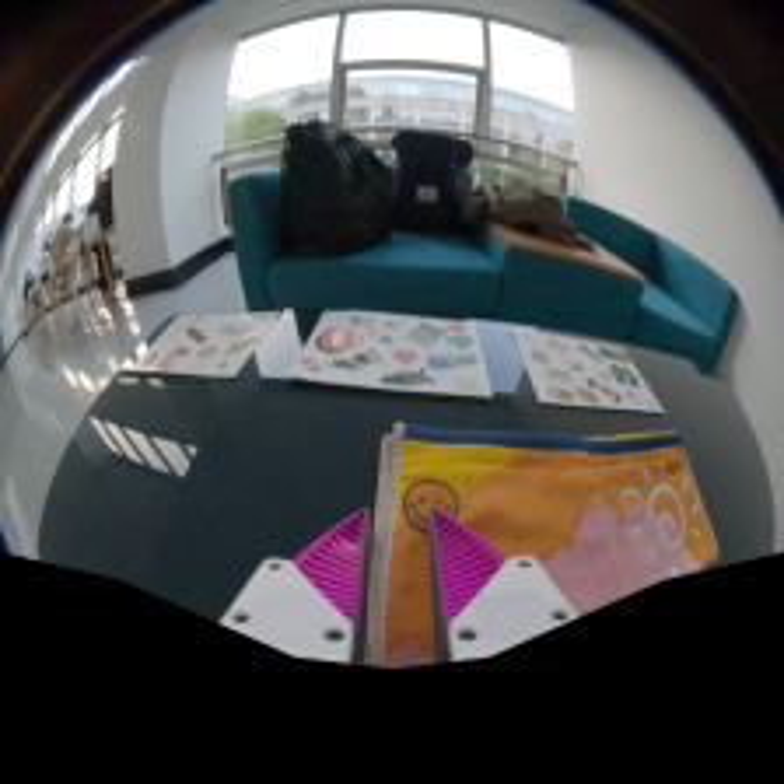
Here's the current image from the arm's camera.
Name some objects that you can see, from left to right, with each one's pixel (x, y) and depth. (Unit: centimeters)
- white sticker sheet: [194, 344]; 36.2 cm
- black bag: [334, 194]; 61.2 cm
- white sticker sheet: [344, 348]; 35.3 cm
- black bag: [432, 194]; 89.8 cm
- teal sofa: [477, 274]; 68.0 cm
- brown bag: [519, 204]; 65.2 cm
- white sticker sheet: [572, 372]; 33.2 cm
- orange fabric pouch: [607, 519]; 18.0 cm

